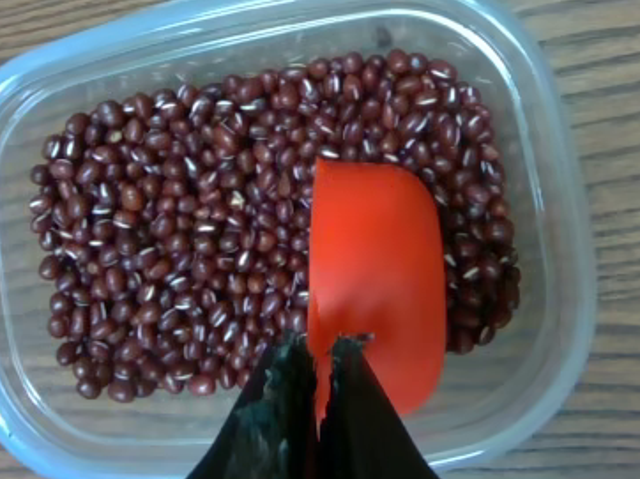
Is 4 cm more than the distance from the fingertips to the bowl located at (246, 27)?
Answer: nope
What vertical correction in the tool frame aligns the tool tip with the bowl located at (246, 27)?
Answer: 4.3 cm up
